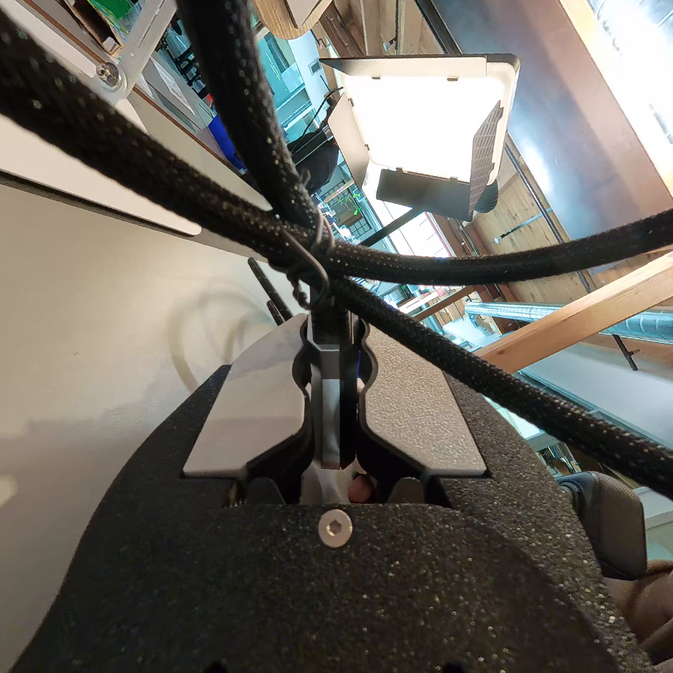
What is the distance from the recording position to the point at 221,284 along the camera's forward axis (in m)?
0.25

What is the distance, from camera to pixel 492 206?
55.71 inches

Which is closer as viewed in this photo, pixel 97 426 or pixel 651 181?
pixel 97 426

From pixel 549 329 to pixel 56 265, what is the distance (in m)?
2.04

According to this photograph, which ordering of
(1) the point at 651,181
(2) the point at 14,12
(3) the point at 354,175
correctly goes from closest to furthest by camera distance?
(2) the point at 14,12, (3) the point at 354,175, (1) the point at 651,181

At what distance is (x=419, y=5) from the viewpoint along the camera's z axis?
255.0 centimetres

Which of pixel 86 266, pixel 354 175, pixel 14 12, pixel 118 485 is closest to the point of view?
pixel 118 485

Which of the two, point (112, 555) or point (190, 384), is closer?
point (112, 555)

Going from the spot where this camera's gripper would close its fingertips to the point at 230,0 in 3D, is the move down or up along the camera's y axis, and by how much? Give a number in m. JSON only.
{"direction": "up", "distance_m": 0.037}

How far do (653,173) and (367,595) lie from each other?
8.536 feet

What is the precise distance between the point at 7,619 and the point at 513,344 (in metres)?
1.98

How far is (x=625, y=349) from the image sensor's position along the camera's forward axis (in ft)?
9.38

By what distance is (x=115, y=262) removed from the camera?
0.15 m

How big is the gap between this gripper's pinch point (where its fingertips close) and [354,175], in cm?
56.8

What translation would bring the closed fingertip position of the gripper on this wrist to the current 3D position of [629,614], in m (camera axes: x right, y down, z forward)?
(0.208, 0.207, 0.056)

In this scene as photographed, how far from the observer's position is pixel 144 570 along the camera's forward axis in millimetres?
45

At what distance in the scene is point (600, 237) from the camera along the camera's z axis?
0.07 meters

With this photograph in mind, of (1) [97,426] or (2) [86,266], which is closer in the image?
(1) [97,426]

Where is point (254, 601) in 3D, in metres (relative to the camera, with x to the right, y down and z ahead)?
(-0.012, 0.039, 0.042)

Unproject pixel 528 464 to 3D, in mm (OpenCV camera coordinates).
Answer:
(43, 29, 64)

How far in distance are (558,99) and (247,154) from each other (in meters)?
2.58

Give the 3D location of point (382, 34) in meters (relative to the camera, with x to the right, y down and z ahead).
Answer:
(0.768, -5.067, 4.738)

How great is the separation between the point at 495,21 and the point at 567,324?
6.429ft

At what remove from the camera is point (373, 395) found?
8.2 centimetres

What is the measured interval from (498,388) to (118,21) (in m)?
2.22

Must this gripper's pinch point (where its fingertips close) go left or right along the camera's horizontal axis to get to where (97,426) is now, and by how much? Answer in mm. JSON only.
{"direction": "left", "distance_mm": 90}

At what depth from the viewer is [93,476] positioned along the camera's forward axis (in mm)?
99
